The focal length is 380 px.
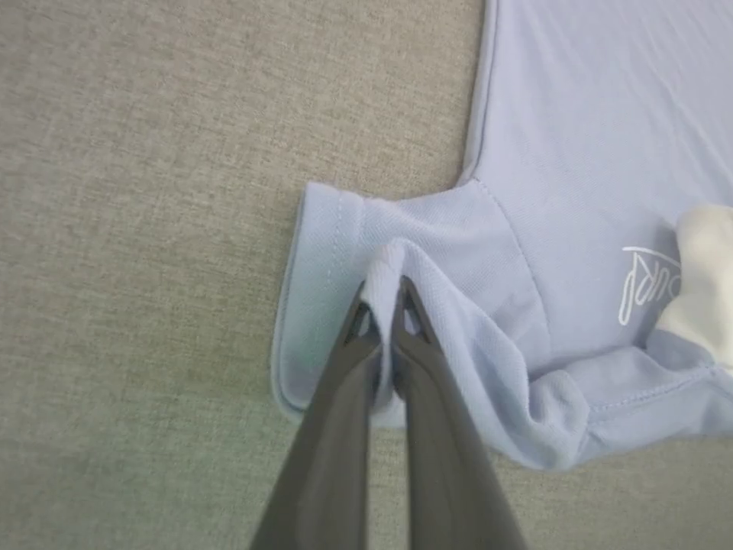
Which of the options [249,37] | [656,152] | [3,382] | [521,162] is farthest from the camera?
[656,152]

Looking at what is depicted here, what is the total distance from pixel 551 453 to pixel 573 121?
0.151 metres

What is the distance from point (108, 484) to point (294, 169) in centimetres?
11.3

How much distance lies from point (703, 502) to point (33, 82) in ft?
1.108

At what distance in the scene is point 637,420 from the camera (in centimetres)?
14.9

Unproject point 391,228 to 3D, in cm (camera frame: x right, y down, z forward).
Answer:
(0.8, -1.6, 12.7)

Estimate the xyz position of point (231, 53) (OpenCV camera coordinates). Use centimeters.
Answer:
(-4.8, -7.9, 12.9)

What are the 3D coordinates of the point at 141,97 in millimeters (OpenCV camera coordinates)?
(-73, -58, 118)

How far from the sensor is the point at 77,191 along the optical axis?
4.32 inches

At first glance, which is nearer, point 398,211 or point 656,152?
point 398,211

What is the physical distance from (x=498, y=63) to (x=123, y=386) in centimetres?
19.0

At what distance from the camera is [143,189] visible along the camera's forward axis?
11.5 cm

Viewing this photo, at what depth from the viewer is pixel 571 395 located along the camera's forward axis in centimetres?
13.2

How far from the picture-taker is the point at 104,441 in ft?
0.356

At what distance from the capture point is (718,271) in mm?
161

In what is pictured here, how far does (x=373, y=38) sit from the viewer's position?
0.148 metres

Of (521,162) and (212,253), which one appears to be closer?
(212,253)

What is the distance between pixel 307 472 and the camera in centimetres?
5.6

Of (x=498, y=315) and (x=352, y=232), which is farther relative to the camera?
(x=498, y=315)

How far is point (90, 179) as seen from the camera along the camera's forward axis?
0.365 ft

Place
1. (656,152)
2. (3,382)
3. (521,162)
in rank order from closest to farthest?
1. (3,382)
2. (521,162)
3. (656,152)

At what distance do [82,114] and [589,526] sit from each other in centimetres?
25.0

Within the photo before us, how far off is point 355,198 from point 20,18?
0.121 m
